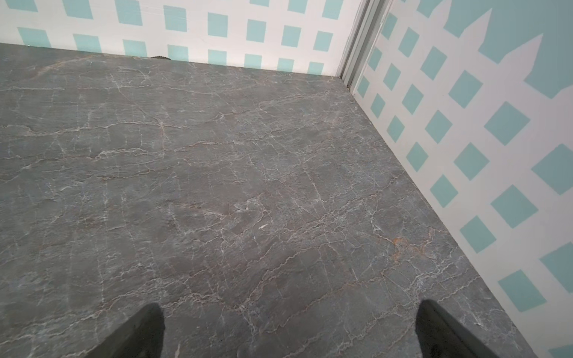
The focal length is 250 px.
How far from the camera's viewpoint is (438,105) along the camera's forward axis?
32.7 centimetres

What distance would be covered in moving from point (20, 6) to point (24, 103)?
0.169 metres

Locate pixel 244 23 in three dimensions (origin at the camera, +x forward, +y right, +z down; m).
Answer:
(0.398, -0.066, -0.228)

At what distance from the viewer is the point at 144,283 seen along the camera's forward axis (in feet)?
0.559

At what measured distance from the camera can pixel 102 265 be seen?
0.172 meters

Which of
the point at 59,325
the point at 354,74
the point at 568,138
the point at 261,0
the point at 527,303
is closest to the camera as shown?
the point at 59,325

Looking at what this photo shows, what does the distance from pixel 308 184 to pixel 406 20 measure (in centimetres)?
29.3

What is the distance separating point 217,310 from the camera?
0.556ft

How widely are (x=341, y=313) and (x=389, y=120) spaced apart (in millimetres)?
318

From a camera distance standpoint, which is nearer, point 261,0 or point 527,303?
point 527,303

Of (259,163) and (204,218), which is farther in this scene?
(259,163)

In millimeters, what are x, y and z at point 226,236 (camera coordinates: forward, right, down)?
(207, -50, 44)

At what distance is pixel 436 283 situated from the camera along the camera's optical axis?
221mm

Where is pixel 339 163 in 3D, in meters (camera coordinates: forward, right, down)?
(0.299, 0.062, -0.018)

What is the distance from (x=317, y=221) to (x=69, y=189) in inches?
8.23

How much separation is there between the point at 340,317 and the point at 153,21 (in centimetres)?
42.7

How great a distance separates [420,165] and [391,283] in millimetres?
202

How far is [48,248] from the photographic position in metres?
0.171

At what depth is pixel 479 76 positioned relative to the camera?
27.9 centimetres

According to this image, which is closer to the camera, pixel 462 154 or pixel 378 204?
pixel 378 204

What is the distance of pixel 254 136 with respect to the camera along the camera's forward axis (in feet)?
0.973

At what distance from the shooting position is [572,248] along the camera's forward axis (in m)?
0.211

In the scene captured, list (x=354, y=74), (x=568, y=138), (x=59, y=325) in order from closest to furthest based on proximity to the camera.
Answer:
(x=59, y=325)
(x=568, y=138)
(x=354, y=74)
